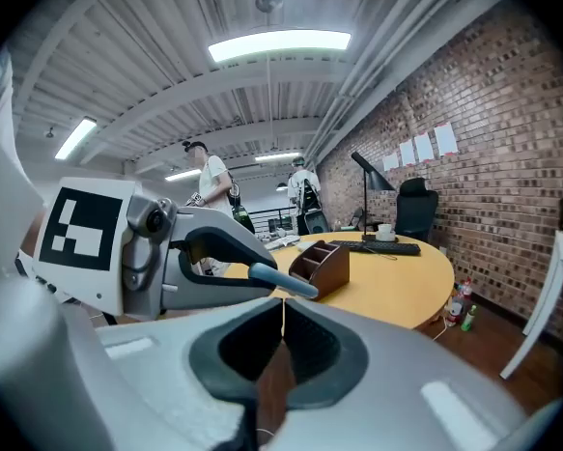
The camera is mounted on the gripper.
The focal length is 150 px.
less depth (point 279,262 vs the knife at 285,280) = The knife at 285,280
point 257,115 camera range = 2.62m
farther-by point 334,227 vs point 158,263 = 4.03m
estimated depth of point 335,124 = 2.56m
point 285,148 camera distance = 4.49m
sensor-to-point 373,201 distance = 2.30m
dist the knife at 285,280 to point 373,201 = 2.74m
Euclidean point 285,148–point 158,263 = 5.11m
